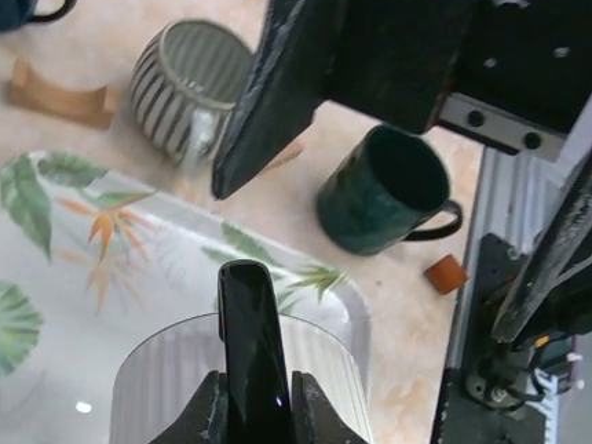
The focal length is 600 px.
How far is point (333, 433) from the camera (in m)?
0.102
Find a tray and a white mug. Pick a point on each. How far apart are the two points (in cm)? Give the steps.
Tray: pixel (91, 255), depth ≈ 42.1 cm
White mug: pixel (193, 66), depth ≈ 47.6 cm
Offset in the image plane ≈ 17.0 cm
Depth offset = 47.6 - 42.1 = 5.5 cm
Straight-line distance = √(offset in the image plane² + depth offset²) = √(17.0² + 5.5²) = 17.9 cm
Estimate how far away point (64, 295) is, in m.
0.400
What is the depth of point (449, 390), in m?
0.527
